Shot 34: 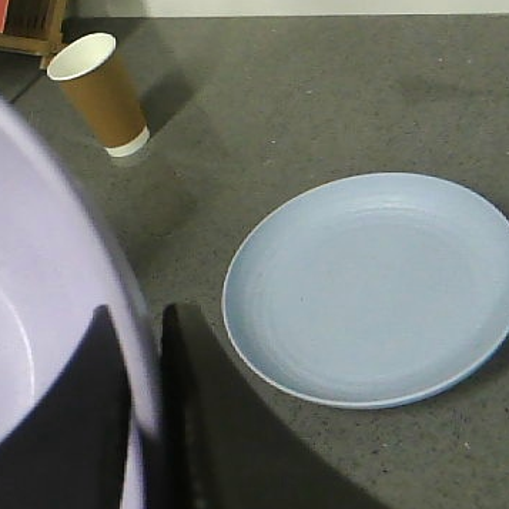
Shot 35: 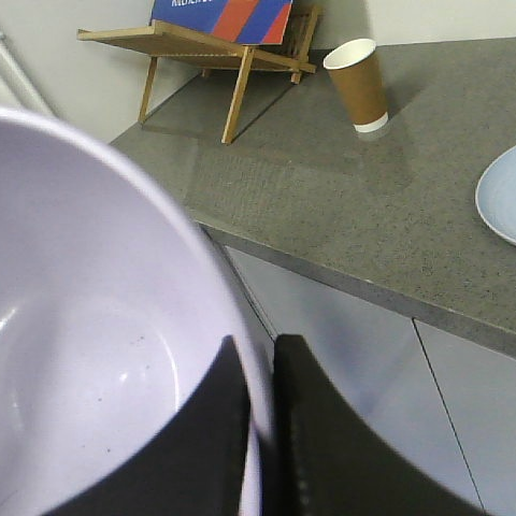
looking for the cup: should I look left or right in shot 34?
left
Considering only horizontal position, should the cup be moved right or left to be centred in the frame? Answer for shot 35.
left
